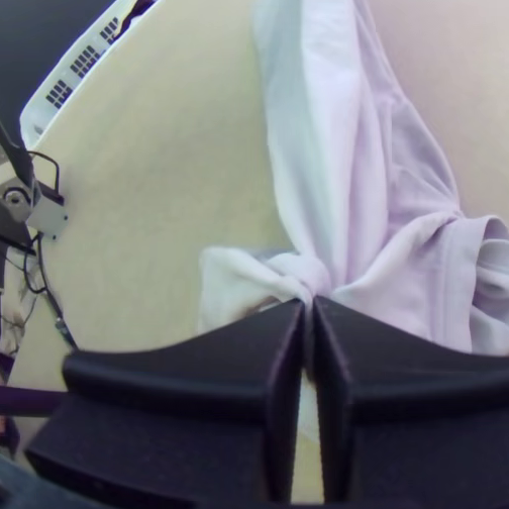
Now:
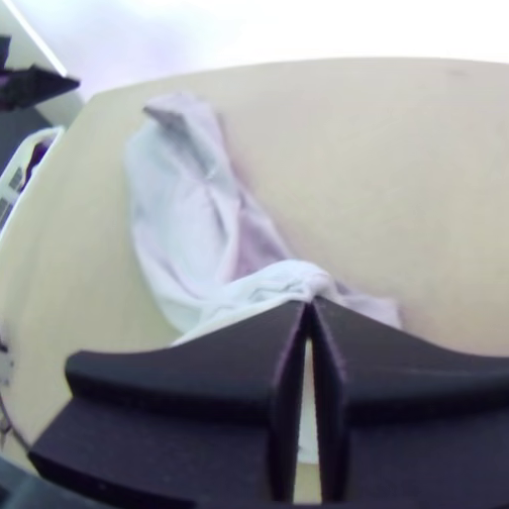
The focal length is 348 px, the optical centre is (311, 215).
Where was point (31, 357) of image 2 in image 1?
[90, 214]
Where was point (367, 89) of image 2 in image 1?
out of view
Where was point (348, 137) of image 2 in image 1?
out of view
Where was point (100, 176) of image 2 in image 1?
[220, 35]
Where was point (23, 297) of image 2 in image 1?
[97, 148]
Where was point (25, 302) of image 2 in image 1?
[98, 154]
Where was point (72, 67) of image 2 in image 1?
out of view
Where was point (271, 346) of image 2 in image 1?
on the gripper
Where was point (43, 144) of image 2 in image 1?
out of view
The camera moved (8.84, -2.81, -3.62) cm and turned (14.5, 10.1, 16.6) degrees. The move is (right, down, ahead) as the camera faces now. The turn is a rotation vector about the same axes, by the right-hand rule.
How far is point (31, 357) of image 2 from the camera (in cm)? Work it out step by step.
Match in image 1: (90, 214)
Lens distortion: too large to triangulate
Estimated depth: about 38.3 cm
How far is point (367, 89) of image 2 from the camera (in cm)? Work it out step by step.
Match in image 1: out of view, so can't triangulate
Estimated depth: about 45.3 cm
